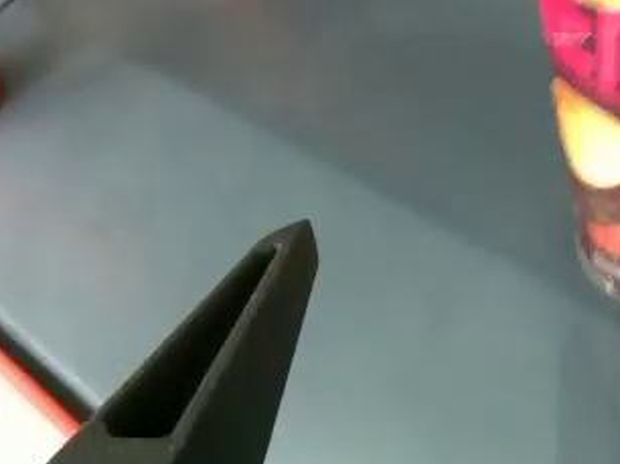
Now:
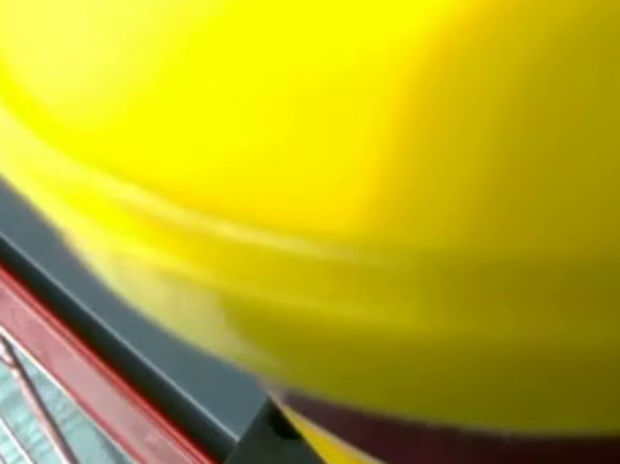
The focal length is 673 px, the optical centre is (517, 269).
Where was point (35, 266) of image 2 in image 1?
out of view
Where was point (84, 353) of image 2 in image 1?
out of view
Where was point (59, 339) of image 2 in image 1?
out of view
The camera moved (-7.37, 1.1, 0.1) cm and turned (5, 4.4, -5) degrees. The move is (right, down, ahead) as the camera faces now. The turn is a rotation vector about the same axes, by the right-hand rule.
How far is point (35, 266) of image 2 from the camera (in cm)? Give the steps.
Match in image 1: out of view, so can't triangulate
Depth by eye ≈ 27.5 cm
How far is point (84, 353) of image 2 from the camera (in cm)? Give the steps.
Match in image 1: out of view, so can't triangulate
Depth by eye ≈ 25.6 cm
